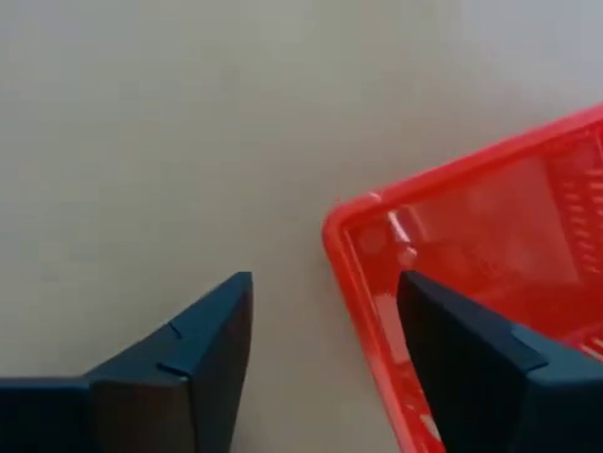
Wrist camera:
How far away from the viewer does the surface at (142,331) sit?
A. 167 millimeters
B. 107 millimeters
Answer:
A. 167 millimeters
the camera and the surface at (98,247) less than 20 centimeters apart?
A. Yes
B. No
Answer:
A. Yes
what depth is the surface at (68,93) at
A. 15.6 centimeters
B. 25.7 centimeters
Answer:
A. 15.6 centimeters
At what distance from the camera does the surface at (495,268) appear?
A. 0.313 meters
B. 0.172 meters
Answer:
B. 0.172 meters
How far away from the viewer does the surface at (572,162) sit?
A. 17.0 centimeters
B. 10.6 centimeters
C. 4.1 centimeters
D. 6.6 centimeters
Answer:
A. 17.0 centimeters
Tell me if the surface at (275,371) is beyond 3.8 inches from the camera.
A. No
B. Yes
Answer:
B. Yes
